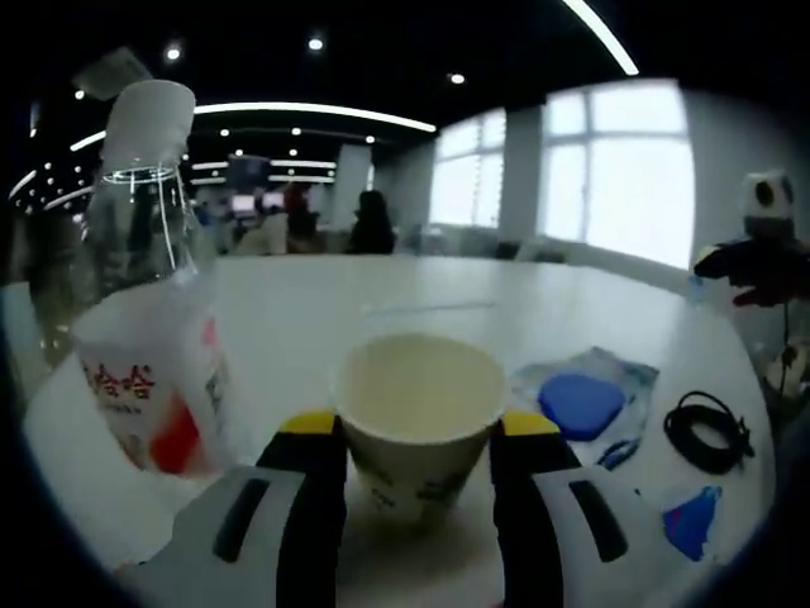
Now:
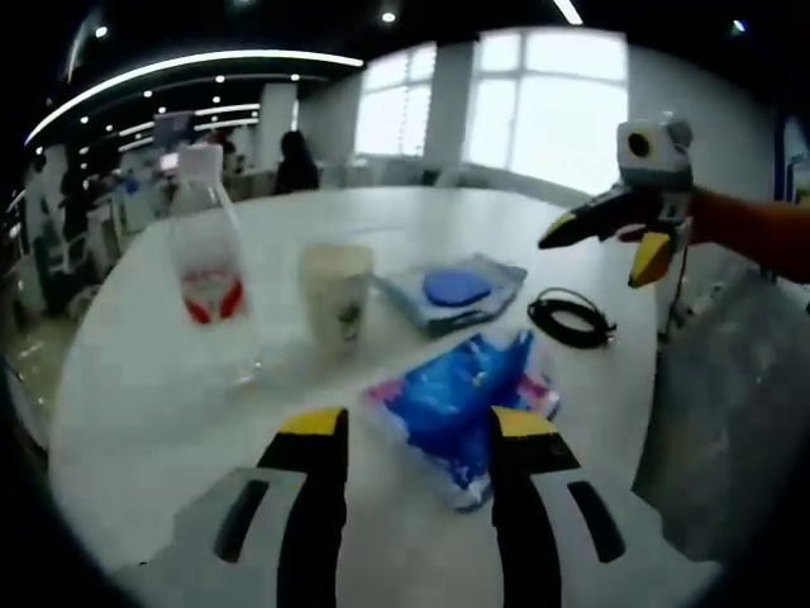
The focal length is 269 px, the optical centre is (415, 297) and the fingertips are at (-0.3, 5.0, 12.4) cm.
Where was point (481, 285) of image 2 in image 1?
[614, 398]
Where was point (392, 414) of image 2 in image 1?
out of view
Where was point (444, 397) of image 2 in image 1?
out of view
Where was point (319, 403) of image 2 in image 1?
out of view
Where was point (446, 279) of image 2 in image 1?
[571, 391]
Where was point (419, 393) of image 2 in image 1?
out of view
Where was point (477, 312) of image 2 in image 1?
[622, 444]
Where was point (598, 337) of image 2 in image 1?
[733, 456]
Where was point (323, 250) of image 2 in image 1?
[397, 343]
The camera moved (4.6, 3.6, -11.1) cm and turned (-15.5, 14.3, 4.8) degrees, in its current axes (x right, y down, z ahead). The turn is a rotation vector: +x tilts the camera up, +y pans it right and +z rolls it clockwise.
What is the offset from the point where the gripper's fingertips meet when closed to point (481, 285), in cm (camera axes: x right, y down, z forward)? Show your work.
Same point in image 1: (614, 398)
Lens distortion: too large to triangulate
Depth ≈ 35.9 cm
Right of the camera = (x − centre x) × depth / focal length = (481 − 415) × 35.9 / 269 = 8.8 cm
Down from the camera = (y − centre y) × depth / focal length = (285 − 297) × 35.9 / 269 = -1.6 cm
From the fingertips = (right, down, depth) − fingertips = (8.8, -1.6, 35.9) − (-0.3, 5.0, 12.4) = (9.1, -6.6, 23.5) cm
If I closed now, would that point be between the fingertips? no
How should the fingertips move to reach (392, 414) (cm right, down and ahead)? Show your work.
Same point in image 1: out of view, so can't triangulate
Depth ≈ 15.4 cm
Right of the camera ≈ -1.4 cm
Down from the camera ≈ 7.2 cm
From the fingertips = (right, down, depth) − fingertips = (-1.4, 7.2, 15.4) − (-0.3, 5.0, 12.4) = (-1.1, 2.2, 3.0) cm
If I closed now, would that point be between the fingertips? no
